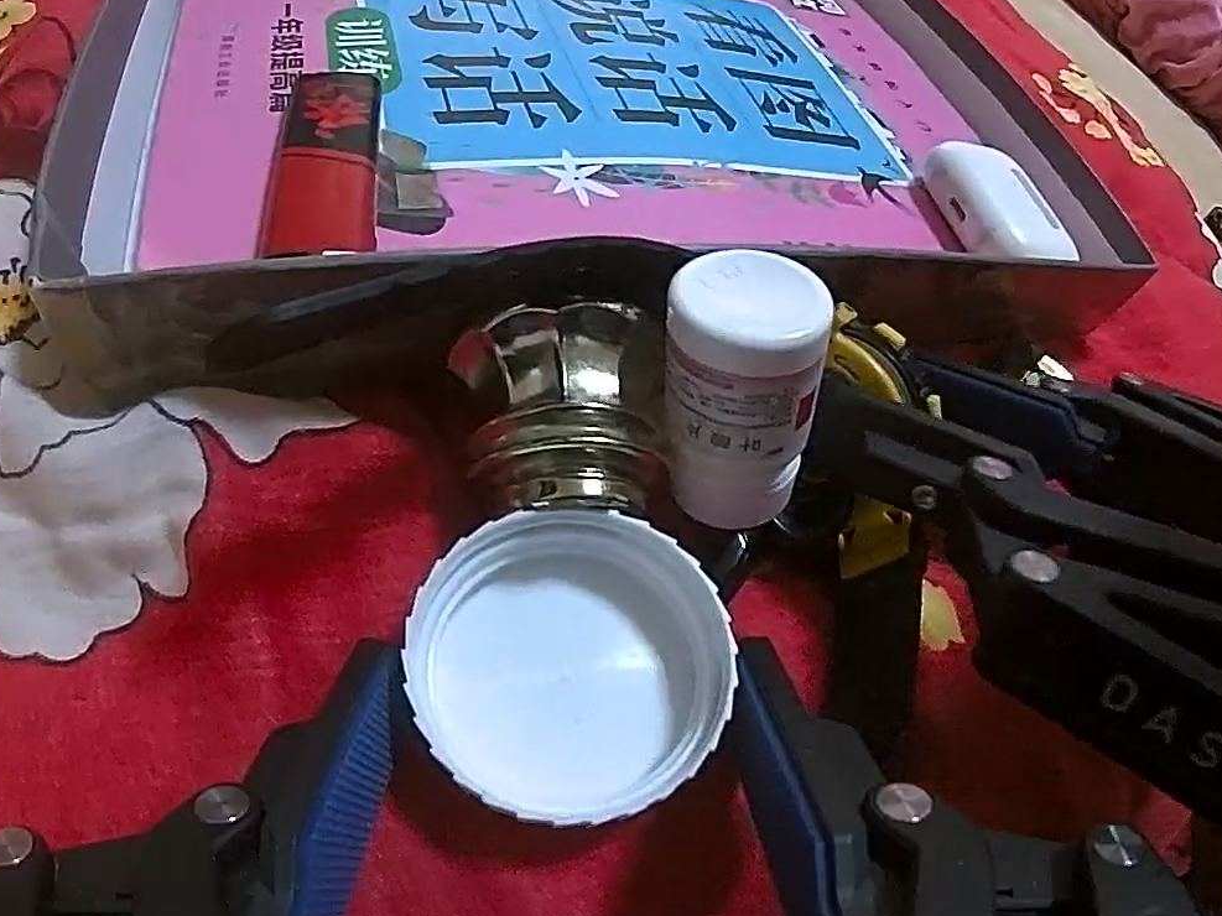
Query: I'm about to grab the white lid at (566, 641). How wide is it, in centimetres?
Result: 4.9cm
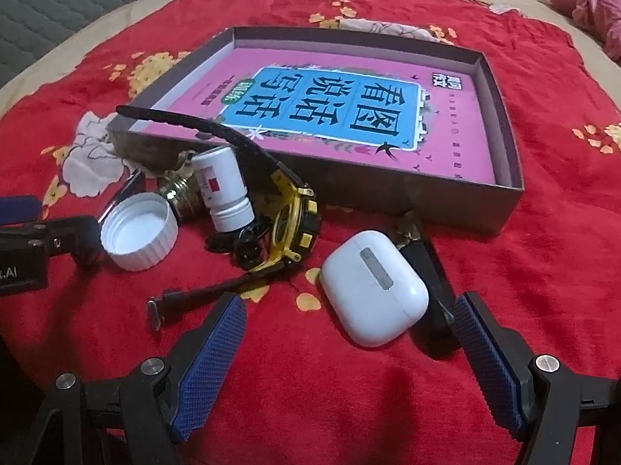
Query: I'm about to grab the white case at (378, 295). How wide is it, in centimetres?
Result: 4.2cm
